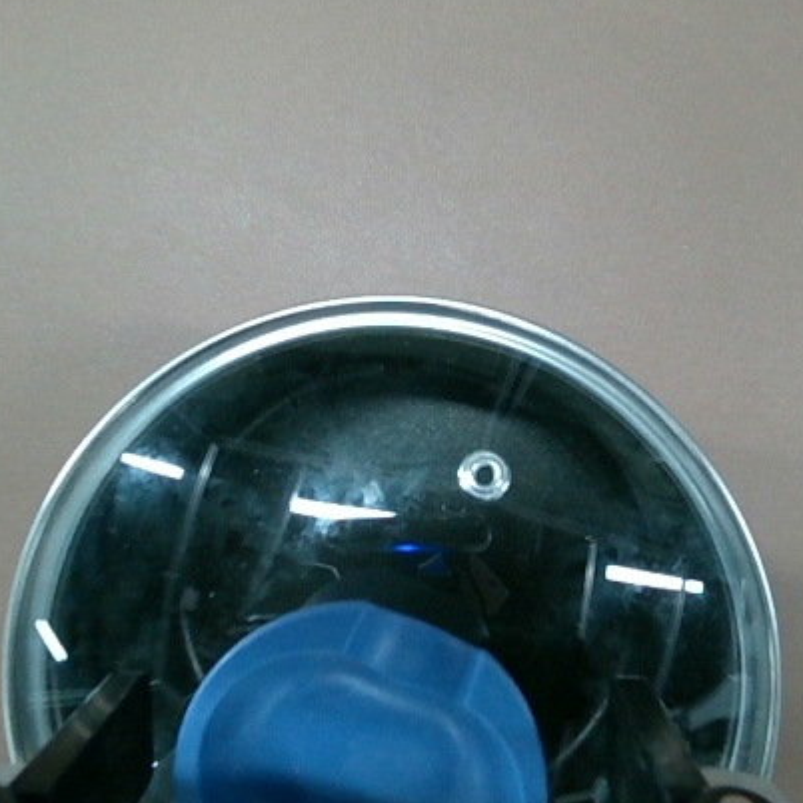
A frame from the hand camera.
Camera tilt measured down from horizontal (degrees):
86
